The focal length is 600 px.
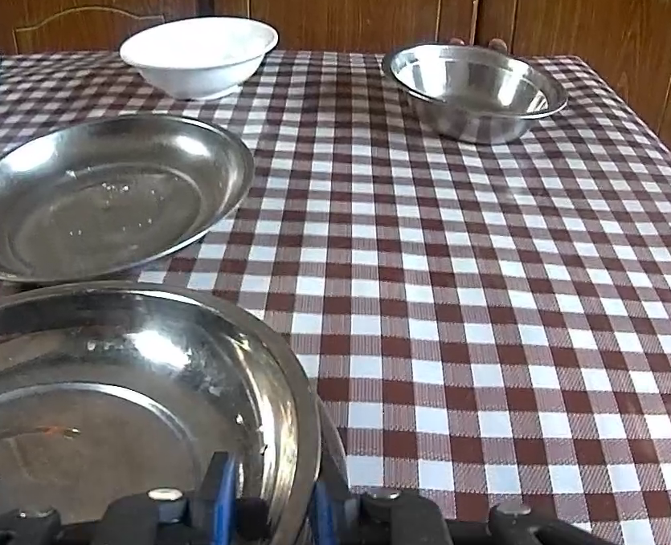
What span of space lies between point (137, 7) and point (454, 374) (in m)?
0.780

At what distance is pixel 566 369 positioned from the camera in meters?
0.296

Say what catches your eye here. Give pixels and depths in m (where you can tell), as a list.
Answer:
- steel bowl [476,92]: 0.562 m
- table [544,325]: 0.322 m
- white bowl [200,56]
- steel plate [100,197]: 0.411 m

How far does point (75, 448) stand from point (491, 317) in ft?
0.754

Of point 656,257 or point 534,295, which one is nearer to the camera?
point 534,295

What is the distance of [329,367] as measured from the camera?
0.291 metres

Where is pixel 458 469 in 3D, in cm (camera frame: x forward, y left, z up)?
(24.6, -5.5, -8.4)

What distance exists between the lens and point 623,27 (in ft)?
2.475

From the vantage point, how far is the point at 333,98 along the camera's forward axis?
56.1 cm

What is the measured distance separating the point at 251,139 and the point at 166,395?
342mm

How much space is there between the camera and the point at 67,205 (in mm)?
403

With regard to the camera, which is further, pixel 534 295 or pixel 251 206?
pixel 251 206

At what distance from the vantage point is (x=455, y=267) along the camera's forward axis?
362 millimetres

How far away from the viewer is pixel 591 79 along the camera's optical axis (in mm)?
663

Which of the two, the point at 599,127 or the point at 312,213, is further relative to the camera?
the point at 599,127

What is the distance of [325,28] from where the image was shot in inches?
31.98

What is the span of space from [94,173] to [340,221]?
19.9cm

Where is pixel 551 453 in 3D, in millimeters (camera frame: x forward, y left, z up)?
(254, -101, -81)
